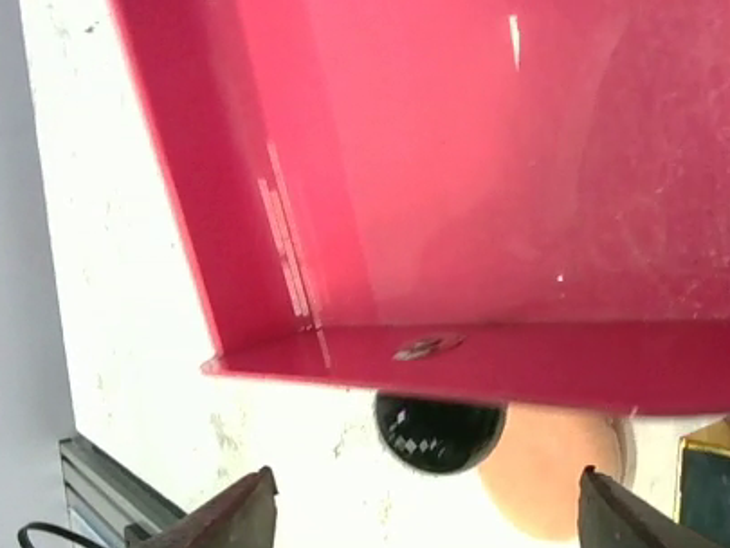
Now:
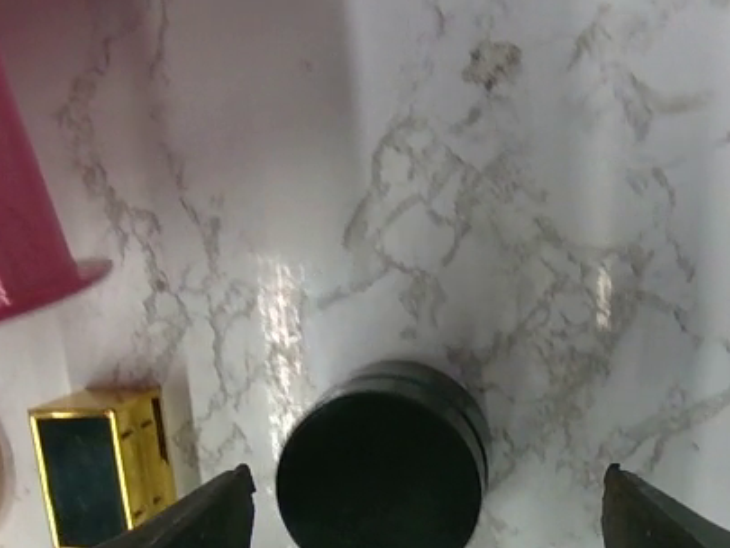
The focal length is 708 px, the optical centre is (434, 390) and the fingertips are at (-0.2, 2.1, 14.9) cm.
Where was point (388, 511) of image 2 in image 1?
out of view
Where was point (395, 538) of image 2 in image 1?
out of view
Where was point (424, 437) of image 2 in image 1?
out of view
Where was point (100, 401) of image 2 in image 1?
out of view
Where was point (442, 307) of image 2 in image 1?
out of view
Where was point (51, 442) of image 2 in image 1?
[694, 471]
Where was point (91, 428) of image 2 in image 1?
out of view
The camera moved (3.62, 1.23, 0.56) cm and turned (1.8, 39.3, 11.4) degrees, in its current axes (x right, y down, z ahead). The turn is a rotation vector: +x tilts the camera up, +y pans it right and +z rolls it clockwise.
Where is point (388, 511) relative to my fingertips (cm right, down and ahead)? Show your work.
Same point in image 1: out of view, so can't triangulate
Estimated depth: about 14.9 cm
Right of the camera = (x - centre x) * depth / focal length = (388 - 434) * 14.9 / 708 = -1.0 cm
Down from the camera = (y - centre y) * depth / focal length = (511 - 390) * 14.9 / 708 = 2.5 cm
Offset = (right, down, depth) - fingertips = (-1.0, 2.5, 14.9) - (-0.2, 2.1, 14.9) = (-0.8, 0.4, 0.0) cm
Is that point where the fingertips would close? yes
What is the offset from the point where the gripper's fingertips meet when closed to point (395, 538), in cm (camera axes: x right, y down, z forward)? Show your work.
Same point in image 1: out of view, so can't triangulate
Estimated depth: about 15.1 cm
Right of the camera = (x - centre x) * depth / focal length = (395 - 434) * 15.1 / 708 = -0.8 cm
Down from the camera = (y - centre y) * depth / focal length = (538 - 390) * 15.1 / 708 = 3.2 cm
Offset = (right, down, depth) - fingertips = (-0.8, 3.2, 15.1) - (-0.2, 2.1, 14.9) = (-0.6, 1.1, 0.2) cm
Is that point where the fingertips would close? yes
